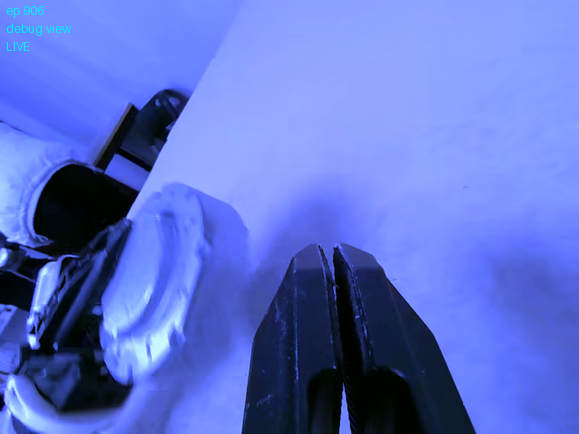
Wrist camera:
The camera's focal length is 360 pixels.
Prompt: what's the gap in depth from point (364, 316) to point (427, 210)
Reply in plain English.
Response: It's 9.9cm deeper.

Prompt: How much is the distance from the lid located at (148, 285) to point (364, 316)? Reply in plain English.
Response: Roughly 9.2cm.

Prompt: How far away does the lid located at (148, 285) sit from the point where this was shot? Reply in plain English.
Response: Depth: 13.1cm.

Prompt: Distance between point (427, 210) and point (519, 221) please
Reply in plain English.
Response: The distance is about 4.0cm.

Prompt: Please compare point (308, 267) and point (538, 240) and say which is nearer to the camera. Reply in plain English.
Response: Point (308, 267) is in front.

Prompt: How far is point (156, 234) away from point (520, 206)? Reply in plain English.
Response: roughly 14.2cm

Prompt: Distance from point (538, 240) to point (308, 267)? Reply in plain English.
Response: Roughly 9.2cm in a straight line.

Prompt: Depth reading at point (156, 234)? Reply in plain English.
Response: I'd say 14.7cm.

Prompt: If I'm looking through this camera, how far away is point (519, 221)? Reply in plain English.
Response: It's about 13.1cm away.

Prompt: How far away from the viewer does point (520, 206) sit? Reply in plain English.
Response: Approximately 13.4cm.

